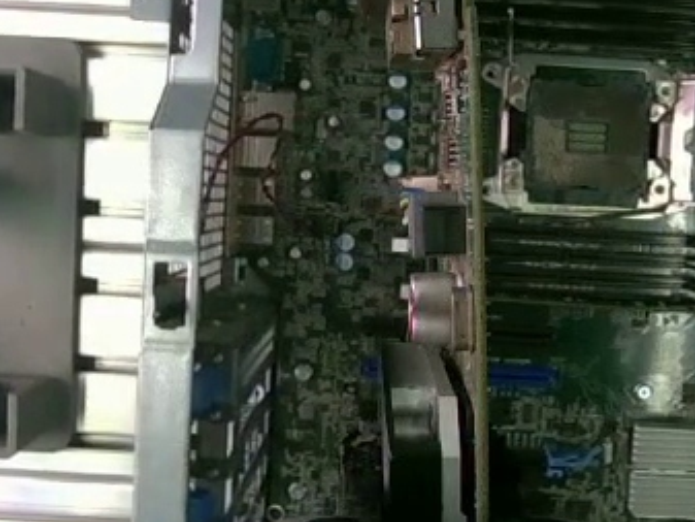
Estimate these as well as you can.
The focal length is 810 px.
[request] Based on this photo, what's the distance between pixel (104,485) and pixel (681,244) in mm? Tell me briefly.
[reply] From pixel (104,485) to pixel (681,244) it is 313 millimeters.
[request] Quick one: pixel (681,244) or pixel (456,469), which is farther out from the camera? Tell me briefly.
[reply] For pixel (456,469) versus pixel (681,244), the deeper object is pixel (681,244).
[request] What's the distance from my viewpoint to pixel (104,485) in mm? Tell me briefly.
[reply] By my estimate, pixel (104,485) is 426 millimeters from the camera.
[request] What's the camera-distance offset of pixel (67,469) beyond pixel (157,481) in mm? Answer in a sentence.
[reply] The front-to-back separation from pixel (157,481) back to pixel (67,469) is 177 millimeters.
